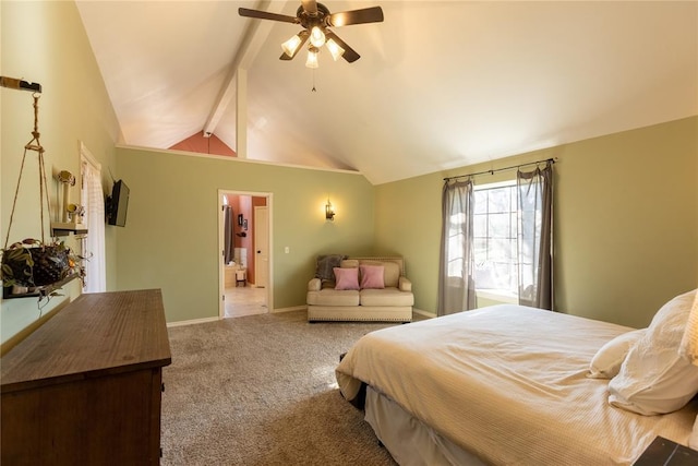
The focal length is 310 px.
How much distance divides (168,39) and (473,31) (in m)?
2.82

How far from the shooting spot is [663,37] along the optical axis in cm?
221

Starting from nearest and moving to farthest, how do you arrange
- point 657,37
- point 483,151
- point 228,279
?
1. point 657,37
2. point 483,151
3. point 228,279

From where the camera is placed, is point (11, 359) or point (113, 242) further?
point (113, 242)

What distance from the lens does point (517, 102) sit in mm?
3156

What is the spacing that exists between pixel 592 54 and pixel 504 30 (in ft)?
2.30

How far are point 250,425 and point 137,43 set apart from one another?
3363mm

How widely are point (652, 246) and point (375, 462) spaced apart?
2.99m

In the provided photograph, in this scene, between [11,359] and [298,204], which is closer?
[11,359]

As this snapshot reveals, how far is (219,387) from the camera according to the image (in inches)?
106

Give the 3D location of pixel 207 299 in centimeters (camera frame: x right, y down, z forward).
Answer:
(-213, 100, 473)

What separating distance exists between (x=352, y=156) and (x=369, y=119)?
1.28 metres

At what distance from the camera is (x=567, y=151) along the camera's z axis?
134 inches

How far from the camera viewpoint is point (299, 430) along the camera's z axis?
2.12m

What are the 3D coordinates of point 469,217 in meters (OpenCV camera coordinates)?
(1.67, -0.21, 4.35)

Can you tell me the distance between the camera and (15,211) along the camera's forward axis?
4.14 ft

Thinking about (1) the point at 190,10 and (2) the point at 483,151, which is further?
(2) the point at 483,151

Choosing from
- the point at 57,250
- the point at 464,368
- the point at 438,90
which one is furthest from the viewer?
the point at 438,90

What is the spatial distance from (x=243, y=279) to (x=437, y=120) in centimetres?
618

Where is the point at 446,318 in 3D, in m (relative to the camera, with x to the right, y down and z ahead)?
(0.78, 0.68, 2.52)

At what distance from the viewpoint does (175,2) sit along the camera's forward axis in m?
2.53

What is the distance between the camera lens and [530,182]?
367 centimetres

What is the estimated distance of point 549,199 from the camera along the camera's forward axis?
348 centimetres
